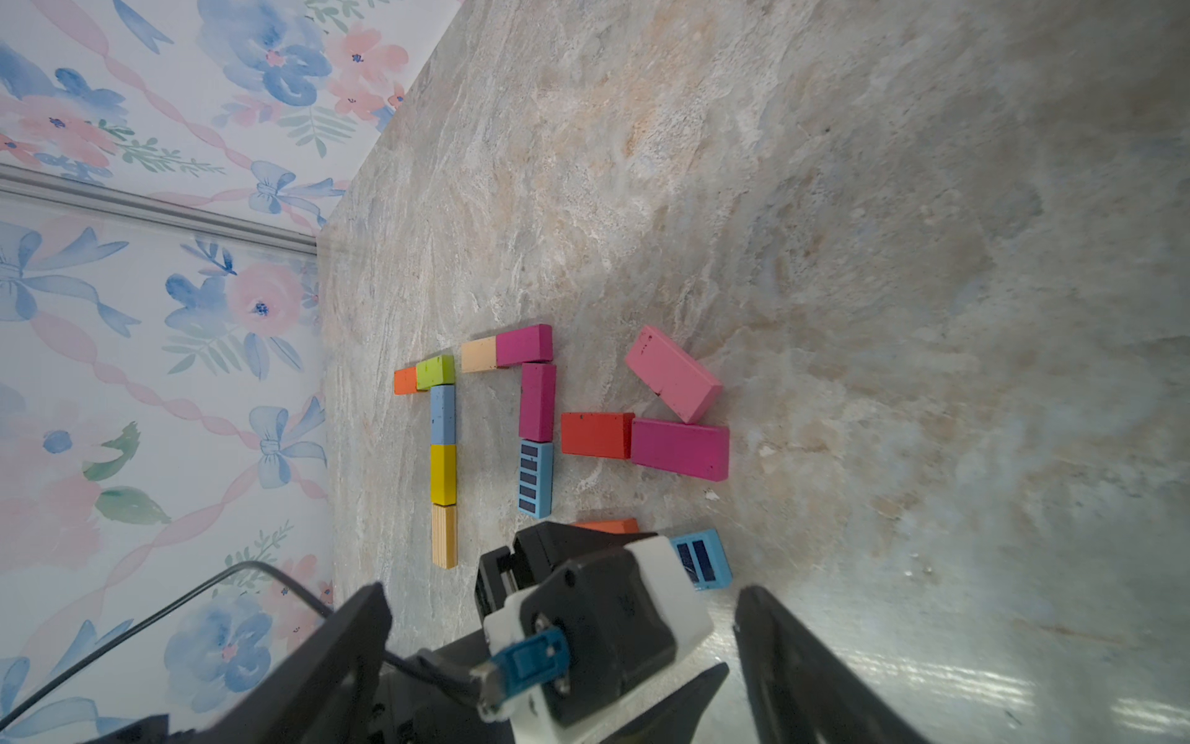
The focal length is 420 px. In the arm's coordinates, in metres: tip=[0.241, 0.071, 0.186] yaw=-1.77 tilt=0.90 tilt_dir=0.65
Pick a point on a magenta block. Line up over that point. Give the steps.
Magenta block: pixel (679, 447)
Spot straight below the gripper: (645, 573)
Gap right in the picture: about -0.065 m, ignoring height (the point only appears right of the landing spot because of the viewpoint)
Gap up in the picture: about 0.020 m
Picture right, in the arm's axes = (cos(yaw), sin(yaw)) = (cos(-1.77), sin(-1.77)) = (-0.198, -0.980)
Picture up, in the arm's axes = (-sin(yaw), cos(yaw)) = (0.980, -0.198)
Move = gap right * picture right + gap up * picture up = -0.065 * (-0.198, -0.980) + 0.020 * (0.980, -0.198) = (0.032, 0.060) m
Goal = tip + move = (0.241, 0.071) + (0.032, 0.060) = (0.273, 0.131) m
Distance to move = sqrt(0.032^2 + 0.060^2) = 0.068 m
Lined up before moving (within 0.02 m)? 0.068 >= 0.02, so no
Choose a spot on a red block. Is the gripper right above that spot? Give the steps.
Red block: pixel (597, 435)
Spot straight below the gripper: (645, 573)
Gap right in the picture: about -0.132 m
Gap up in the picture: about 0.024 m
Picture right, in the arm's axes = (cos(yaw), sin(yaw)) = (cos(-1.77), sin(-1.77)) = (-0.198, -0.980)
Picture up, in the arm's axes = (-sin(yaw), cos(yaw)) = (0.980, -0.198)
Move = gap right * picture right + gap up * picture up = -0.132 * (-0.198, -0.980) + 0.024 * (0.980, -0.198) = (0.050, 0.125) m
Goal = tip + move = (0.241, 0.071) + (0.050, 0.125) = (0.291, 0.196) m
Distance to move = sqrt(0.050^2 + 0.125^2) = 0.135 m
Lined up (within 0.02 m)? 0.135 >= 0.02, so no
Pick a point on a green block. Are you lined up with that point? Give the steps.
Green block: pixel (436, 370)
Spot straight below the gripper: (645, 573)
Gap right in the picture: about -0.363 m
Gap up in the picture: about 0.082 m
Picture right, in the arm's axes = (cos(yaw), sin(yaw)) = (cos(-1.77), sin(-1.77)) = (-0.198, -0.980)
Picture up, in the arm's axes = (-sin(yaw), cos(yaw)) = (0.980, -0.198)
Move = gap right * picture right + gap up * picture up = -0.363 * (-0.198, -0.980) + 0.082 * (0.980, -0.198) = (0.152, 0.340) m
Goal = tip + move = (0.241, 0.071) + (0.152, 0.340) = (0.393, 0.411) m
Distance to move = sqrt(0.152^2 + 0.340^2) = 0.372 m
Lined up (within 0.02 m)? 0.372 >= 0.02, so no
